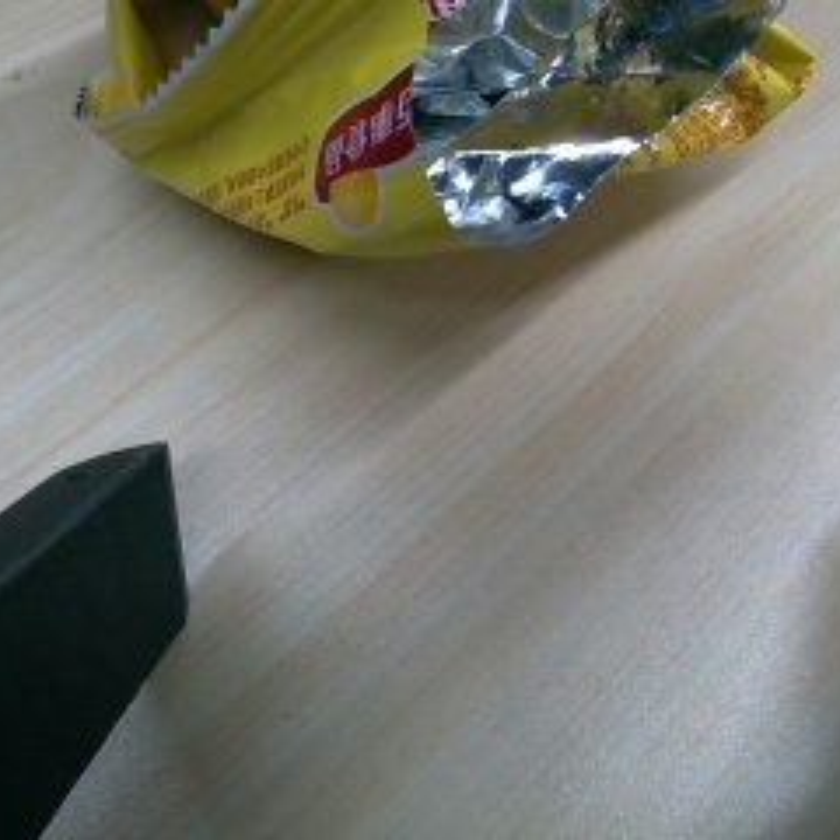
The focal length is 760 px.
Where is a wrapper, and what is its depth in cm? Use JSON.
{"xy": [376, 127], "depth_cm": 7.3}
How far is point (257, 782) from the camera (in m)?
0.088
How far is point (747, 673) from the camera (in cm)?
9.4
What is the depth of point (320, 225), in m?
0.082
